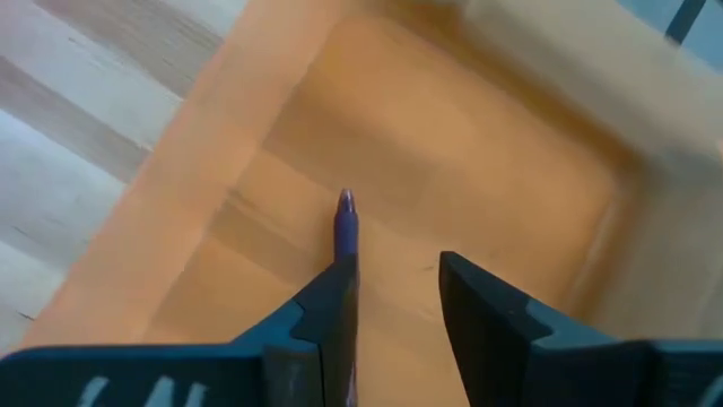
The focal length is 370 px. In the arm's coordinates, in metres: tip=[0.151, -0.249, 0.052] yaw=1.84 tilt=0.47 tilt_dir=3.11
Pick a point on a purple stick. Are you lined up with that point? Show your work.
Purple stick: at (345, 227)
Spot straight below the gripper: (371, 256)
Offset right in the picture: about -0.013 m
Offset up in the picture: about 0.013 m
Picture right, in the arm's axes = (cos(yaw), sin(yaw)) = (cos(1.84), sin(1.84)) = (-0.266, 0.964)
Picture up, in the arm's axes = (-sin(yaw), cos(yaw)) = (-0.964, -0.266)
Move = offset right * picture right + offset up * picture up = -0.013 * (-0.266, 0.964) + 0.013 * (-0.964, -0.266) = (-0.009, -0.016) m
Goal = tip + move = (0.151, -0.249) + (-0.009, -0.016) = (0.142, -0.265) m
Length of the move = sqrt((-0.009)^2 + (-0.016)^2) = 0.018 m
Lined up (within 0.02 m)? 0.018 < 0.02, so yes
